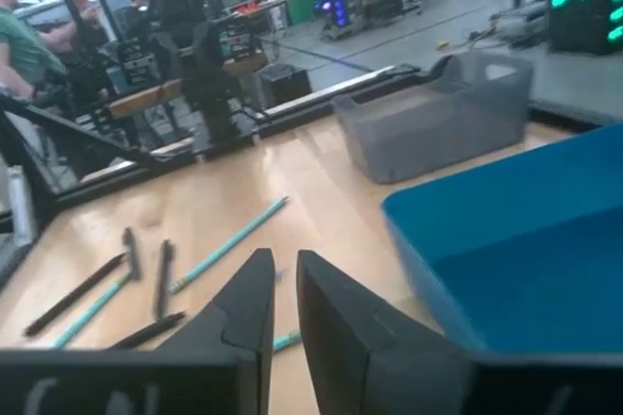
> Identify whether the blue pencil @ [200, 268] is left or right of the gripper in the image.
Left, I think.
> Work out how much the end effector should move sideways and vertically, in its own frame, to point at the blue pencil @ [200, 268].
You'd move 65 millimeters left and 154 millimeters down.
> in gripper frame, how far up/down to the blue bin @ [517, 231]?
The gripper should go 73 millimeters down.
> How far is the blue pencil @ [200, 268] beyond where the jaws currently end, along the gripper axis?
Close to 276 millimeters.
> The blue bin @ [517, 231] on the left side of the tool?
nope
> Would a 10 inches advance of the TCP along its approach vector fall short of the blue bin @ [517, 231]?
nope
